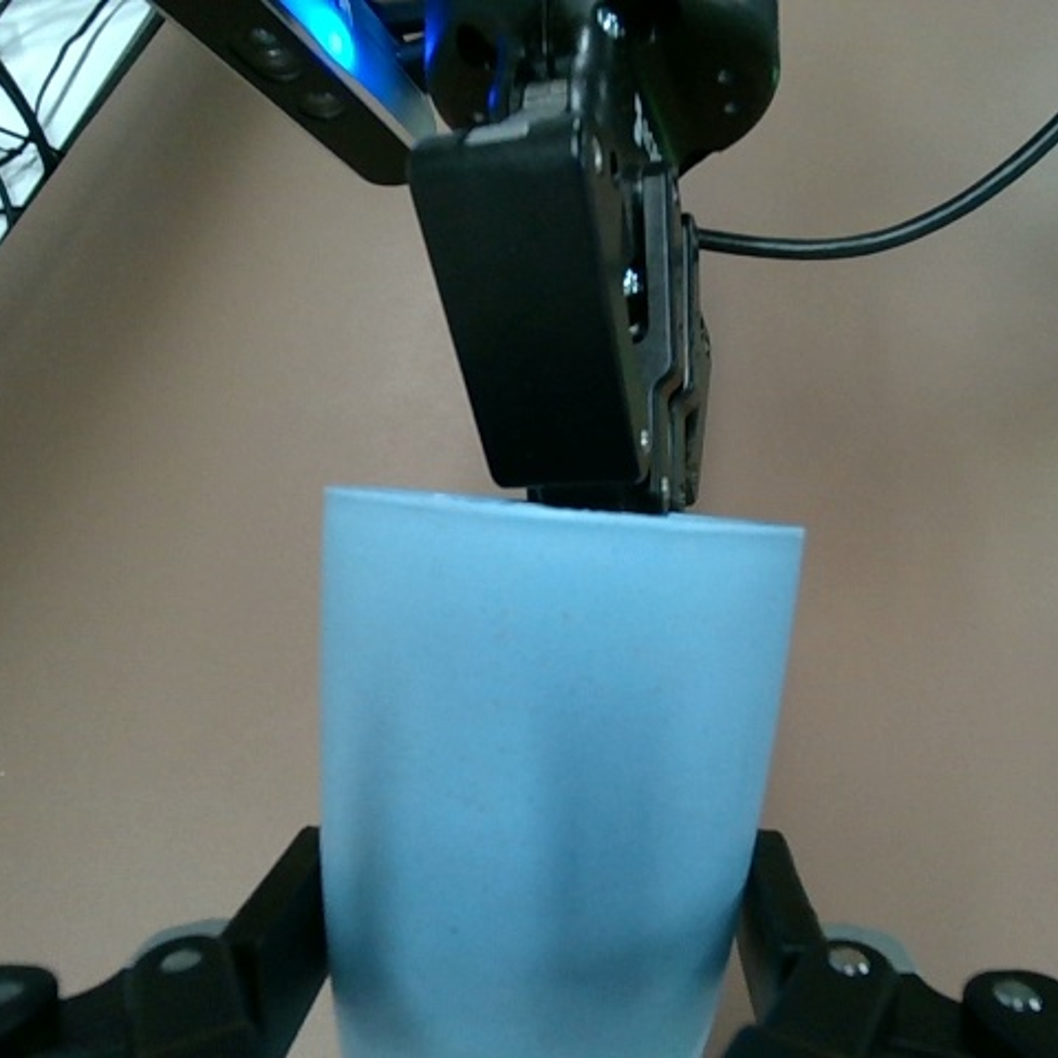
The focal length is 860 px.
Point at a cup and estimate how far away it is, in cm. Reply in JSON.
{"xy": [556, 682], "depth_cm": 10.7}
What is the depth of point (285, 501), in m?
0.559
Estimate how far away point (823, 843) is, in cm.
49.1
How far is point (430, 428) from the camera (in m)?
0.605
